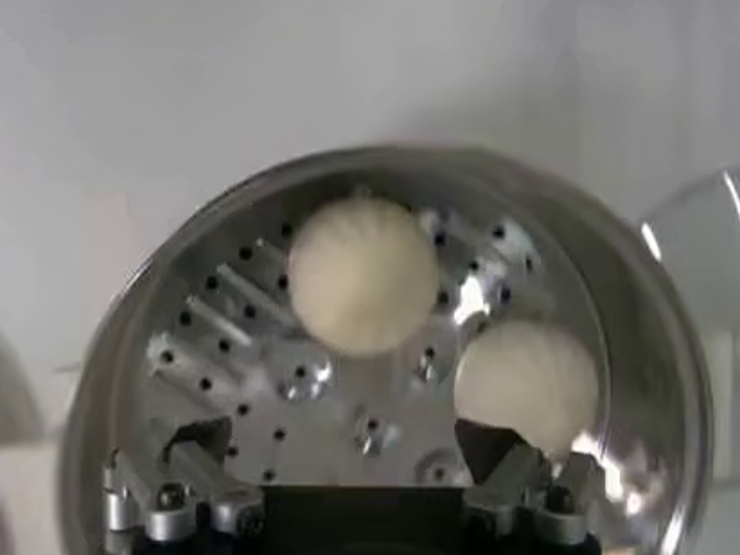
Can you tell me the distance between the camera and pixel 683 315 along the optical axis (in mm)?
271

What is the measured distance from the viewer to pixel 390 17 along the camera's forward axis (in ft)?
1.46

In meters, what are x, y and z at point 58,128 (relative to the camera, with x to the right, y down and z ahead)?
(-0.221, -0.106, 0.400)

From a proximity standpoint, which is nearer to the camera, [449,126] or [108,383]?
[108,383]

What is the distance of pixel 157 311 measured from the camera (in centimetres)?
29.9

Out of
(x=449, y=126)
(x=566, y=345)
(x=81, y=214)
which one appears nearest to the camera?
(x=566, y=345)

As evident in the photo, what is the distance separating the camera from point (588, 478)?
167mm

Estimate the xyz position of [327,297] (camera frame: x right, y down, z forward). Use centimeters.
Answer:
(-2.1, 0.9, 27.7)

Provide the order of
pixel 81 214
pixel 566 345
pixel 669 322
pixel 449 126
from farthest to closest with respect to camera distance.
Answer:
pixel 449 126 > pixel 81 214 > pixel 566 345 > pixel 669 322

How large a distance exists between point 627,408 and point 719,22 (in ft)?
1.17

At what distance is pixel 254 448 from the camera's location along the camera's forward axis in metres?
0.33

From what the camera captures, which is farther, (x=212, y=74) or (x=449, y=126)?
(x=449, y=126)

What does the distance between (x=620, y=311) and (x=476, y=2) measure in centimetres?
26.8

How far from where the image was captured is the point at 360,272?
0.895 ft

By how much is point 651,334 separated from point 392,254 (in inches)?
5.55

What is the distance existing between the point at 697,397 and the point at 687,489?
49mm

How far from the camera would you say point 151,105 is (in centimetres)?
41.2

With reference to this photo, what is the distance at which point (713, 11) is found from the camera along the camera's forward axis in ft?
1.67

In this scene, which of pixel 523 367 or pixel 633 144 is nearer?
pixel 523 367

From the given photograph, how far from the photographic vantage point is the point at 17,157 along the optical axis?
0.40 metres

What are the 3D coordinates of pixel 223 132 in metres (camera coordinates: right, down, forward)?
(-0.109, -0.107, 0.428)

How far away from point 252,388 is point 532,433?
0.15m

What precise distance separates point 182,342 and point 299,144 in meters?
0.20
